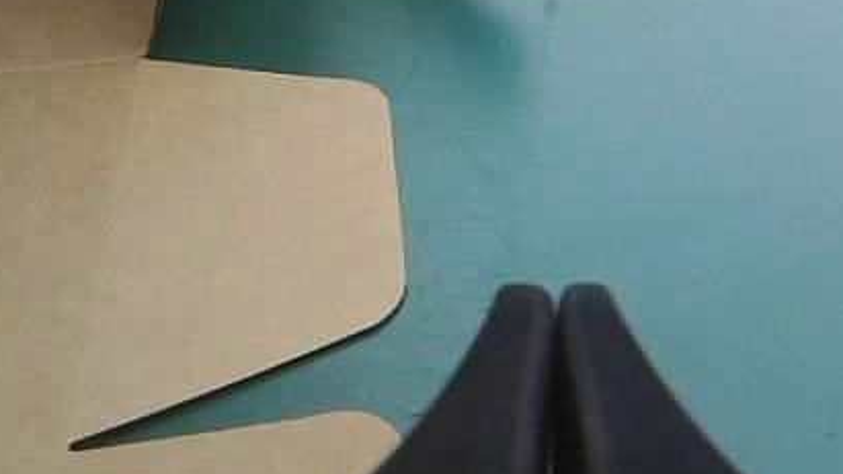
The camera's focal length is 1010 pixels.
To bring the tool in line with the notch at pixel 195,415, nudge it left.
The fingertips would come level with the notch at pixel 195,415 after a forward move of 14.1 centimetres.
From the hand camera's perspective, the notch at pixel 195,415 is offset from the gripper centerline by 12.0 centimetres down.
